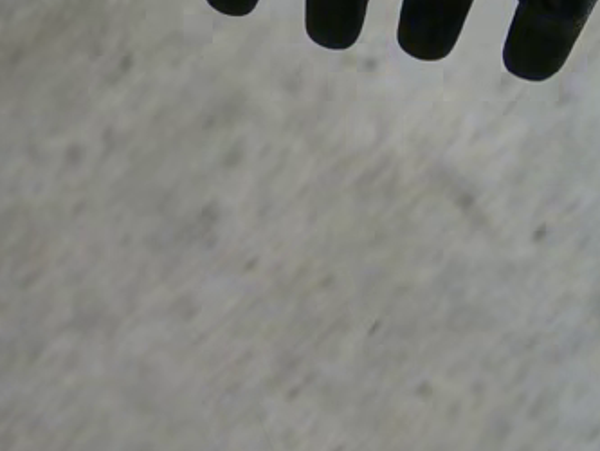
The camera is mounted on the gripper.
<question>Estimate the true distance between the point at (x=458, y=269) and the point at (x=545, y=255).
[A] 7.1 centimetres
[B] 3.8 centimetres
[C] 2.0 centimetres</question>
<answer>[A]</answer>
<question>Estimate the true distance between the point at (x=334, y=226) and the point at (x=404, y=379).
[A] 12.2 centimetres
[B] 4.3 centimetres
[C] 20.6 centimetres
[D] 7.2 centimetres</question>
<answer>[A]</answer>
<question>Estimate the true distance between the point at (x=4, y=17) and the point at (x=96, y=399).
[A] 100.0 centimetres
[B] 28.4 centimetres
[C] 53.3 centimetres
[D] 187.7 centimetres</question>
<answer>[B]</answer>
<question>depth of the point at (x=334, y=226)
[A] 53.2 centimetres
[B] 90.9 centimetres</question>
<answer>[A]</answer>
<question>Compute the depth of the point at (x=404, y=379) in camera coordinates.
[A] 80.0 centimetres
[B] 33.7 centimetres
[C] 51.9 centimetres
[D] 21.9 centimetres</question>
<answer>[C]</answer>
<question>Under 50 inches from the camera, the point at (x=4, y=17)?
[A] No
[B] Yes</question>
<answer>[B]</answer>
